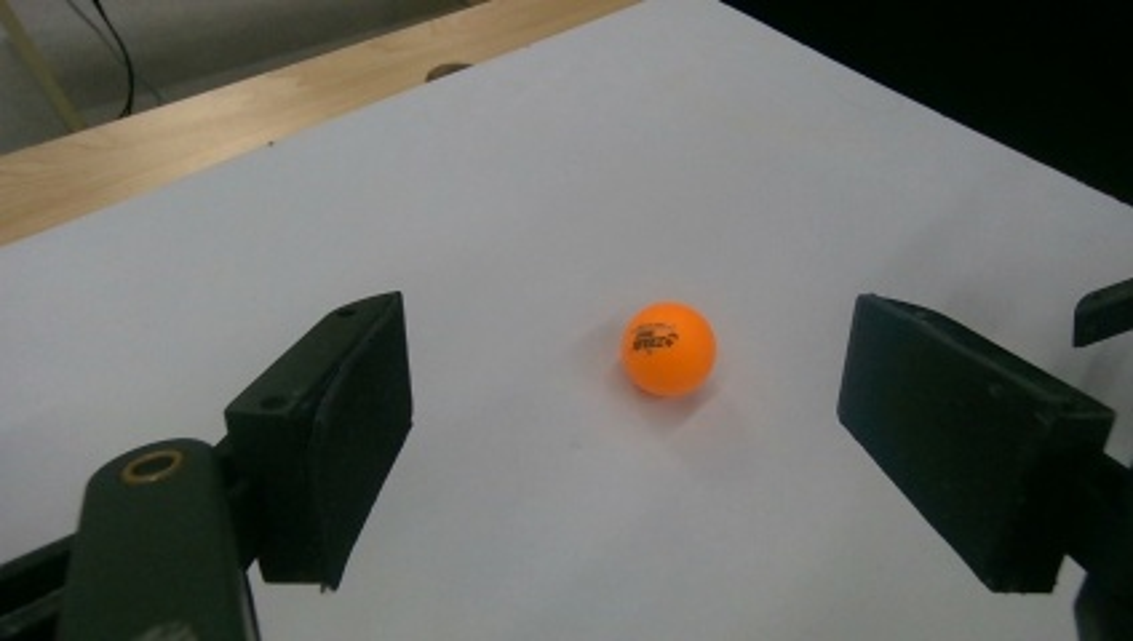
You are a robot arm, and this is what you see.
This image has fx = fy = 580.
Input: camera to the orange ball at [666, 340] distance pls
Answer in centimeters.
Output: 23.2 cm, roughly.
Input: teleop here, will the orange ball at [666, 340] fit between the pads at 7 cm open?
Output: Yes
